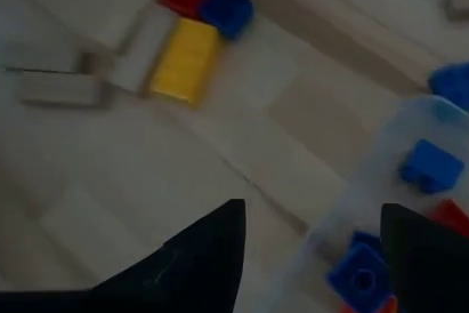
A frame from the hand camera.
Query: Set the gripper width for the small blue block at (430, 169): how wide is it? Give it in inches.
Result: 1.3
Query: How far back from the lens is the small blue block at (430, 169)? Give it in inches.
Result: 9.3
